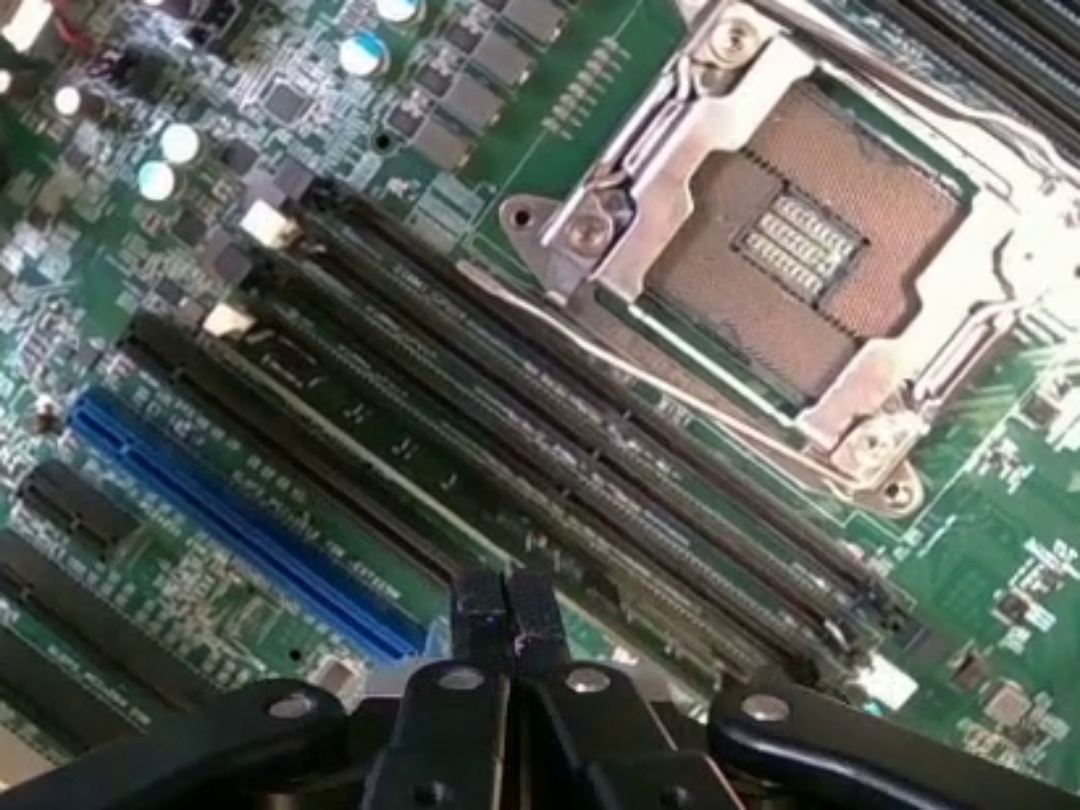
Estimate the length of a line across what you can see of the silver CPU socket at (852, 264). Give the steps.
True size ≈ 8.3 cm
Opposite edges: (638, 105), (984, 362)
Apparent size = √((984 - 638)² + (362 - 105)²) = 431 px
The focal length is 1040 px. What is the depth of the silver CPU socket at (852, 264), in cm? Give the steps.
Depth = focal length × true size / apparent size = 1040 × 8.3 / 431 = 20.0 cm
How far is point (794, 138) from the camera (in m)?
0.200
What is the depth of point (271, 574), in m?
0.217
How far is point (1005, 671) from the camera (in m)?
0.207
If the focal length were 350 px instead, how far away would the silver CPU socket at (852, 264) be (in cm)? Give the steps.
Depth = focal length × true size / apparent size = 350 × 8.3 / 431 = 6.7 cm
